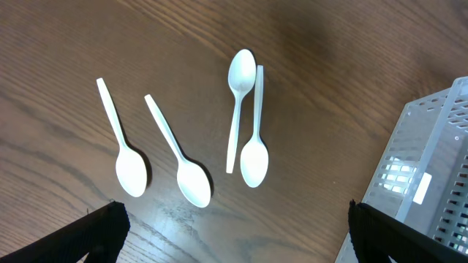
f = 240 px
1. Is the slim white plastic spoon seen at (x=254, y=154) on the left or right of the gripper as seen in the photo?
Hmm, right.
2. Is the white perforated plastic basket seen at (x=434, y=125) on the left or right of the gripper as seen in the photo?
Hmm, right.
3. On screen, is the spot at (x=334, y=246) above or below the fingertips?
The spot at (x=334, y=246) appears below the fingertips in the camera image.
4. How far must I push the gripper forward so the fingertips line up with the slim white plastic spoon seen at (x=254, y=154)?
0.202 m more.
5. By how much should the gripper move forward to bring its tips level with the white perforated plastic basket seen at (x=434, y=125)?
0.164 m ahead.
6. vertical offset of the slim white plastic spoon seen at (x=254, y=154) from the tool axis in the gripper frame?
The TCP, moving up or down in the end effector's frame to center on the slim white plastic spoon seen at (x=254, y=154), needs to go 0.095 m down.
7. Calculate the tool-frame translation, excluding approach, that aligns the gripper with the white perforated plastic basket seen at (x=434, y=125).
Shift 0.218 m to the right and 0.034 m down.
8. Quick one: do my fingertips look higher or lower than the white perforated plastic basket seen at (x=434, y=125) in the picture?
The fingertips are lower in the picture.
